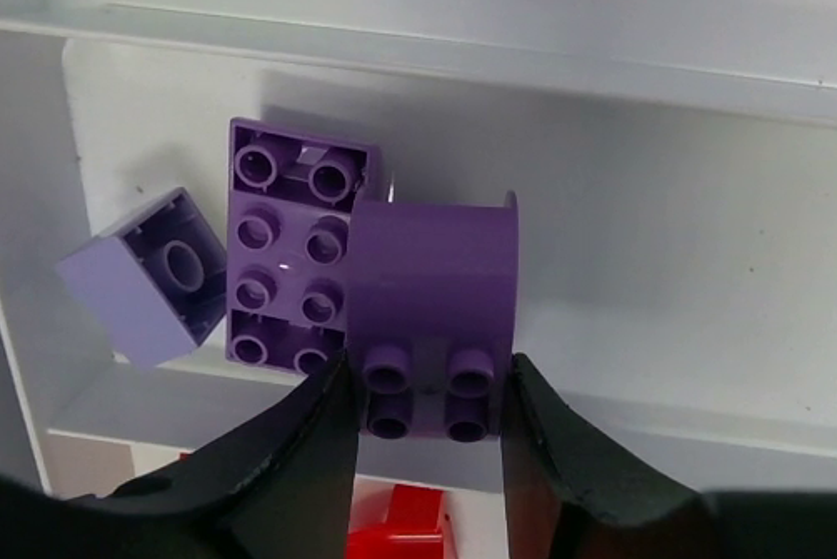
**Question:** If the small purple lego at pixel (299, 184) were stacked directly on top of the purple brick at pixel (150, 276), which way would the small purple lego at pixel (299, 184) have to shift sideways in the image: right or left?
1. left
2. right
**Answer:** 1. left

**Question:** If you scanned the image starting at its left edge, which would you reach last, the small purple lego at pixel (299, 184) or the purple brick at pixel (150, 276)?
1. the purple brick
2. the small purple lego
**Answer:** 2. the small purple lego

